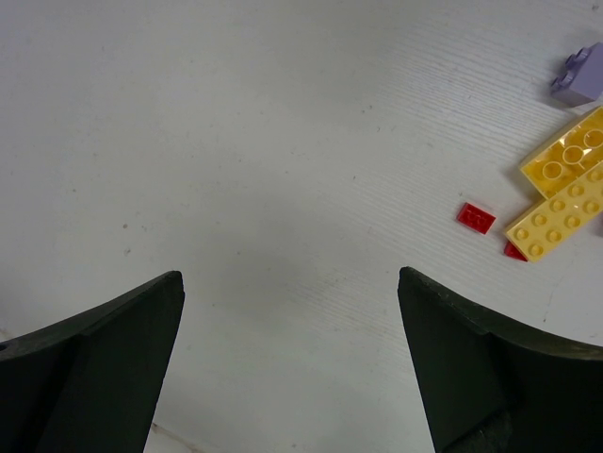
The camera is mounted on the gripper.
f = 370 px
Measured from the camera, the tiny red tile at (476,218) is 29.3 centimetres away.
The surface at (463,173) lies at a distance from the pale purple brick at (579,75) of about 9.4 centimetres.
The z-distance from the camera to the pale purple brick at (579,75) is 23.9 centimetres.
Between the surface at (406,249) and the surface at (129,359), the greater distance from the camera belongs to the surface at (406,249).
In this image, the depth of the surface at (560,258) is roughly 28.9 centimetres.
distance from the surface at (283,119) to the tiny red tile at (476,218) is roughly 18.0 centimetres
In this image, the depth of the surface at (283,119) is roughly 32.3 centimetres.
